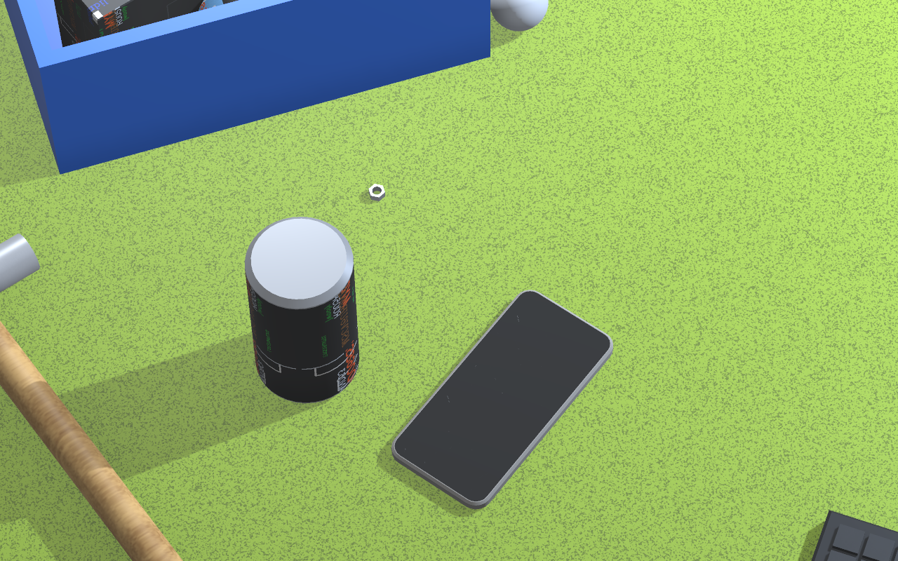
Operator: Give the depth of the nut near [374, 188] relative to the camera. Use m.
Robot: 2.14 m.
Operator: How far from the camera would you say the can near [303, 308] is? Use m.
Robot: 1.96 m.
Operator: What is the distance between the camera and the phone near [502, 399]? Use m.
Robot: 2.05 m.
